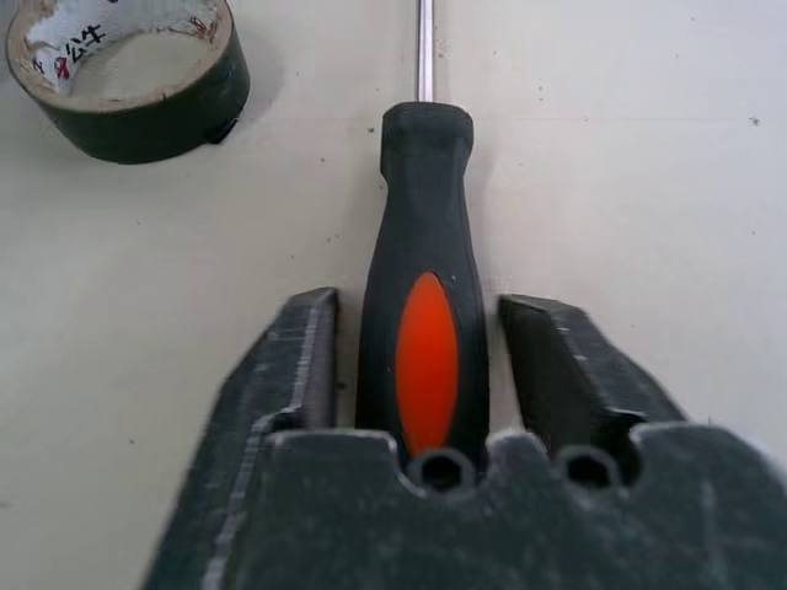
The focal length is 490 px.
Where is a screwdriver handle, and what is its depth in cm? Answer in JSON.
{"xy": [424, 333], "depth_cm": 9.1}
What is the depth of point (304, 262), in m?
0.115
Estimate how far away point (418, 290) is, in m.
0.096
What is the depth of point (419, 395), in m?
0.086
